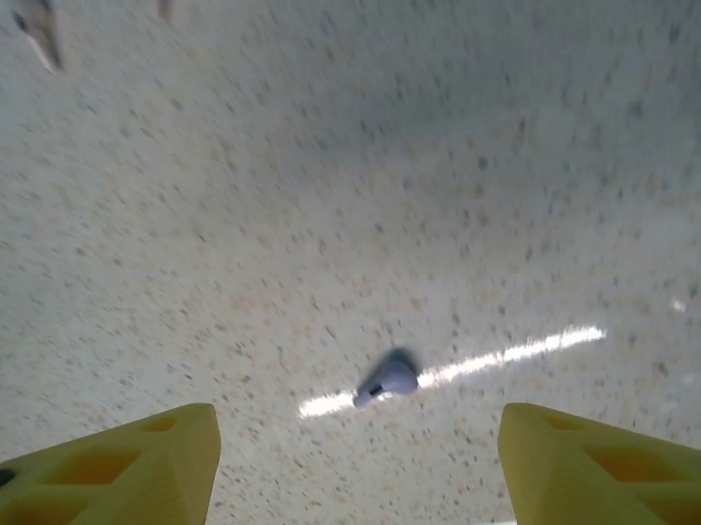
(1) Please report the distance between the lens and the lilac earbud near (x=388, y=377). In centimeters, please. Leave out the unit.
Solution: 18.3
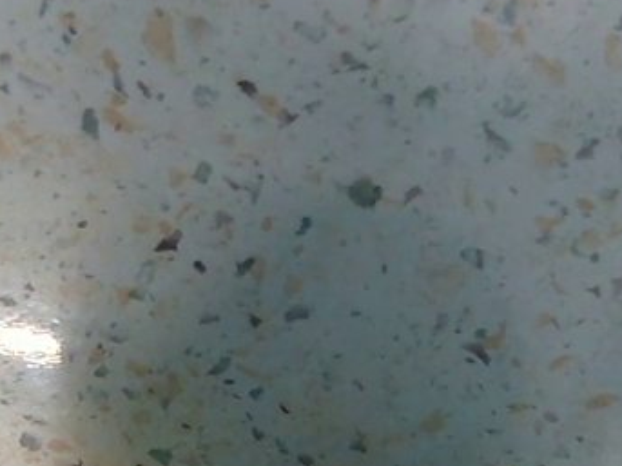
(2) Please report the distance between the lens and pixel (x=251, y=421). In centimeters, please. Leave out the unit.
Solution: 8.7
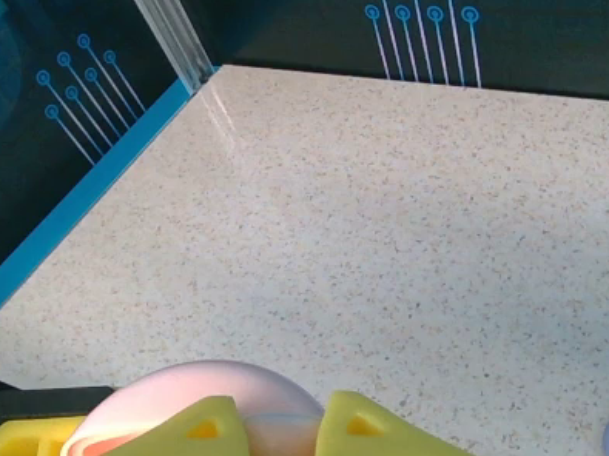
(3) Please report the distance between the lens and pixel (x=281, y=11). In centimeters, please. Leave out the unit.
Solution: 72.5
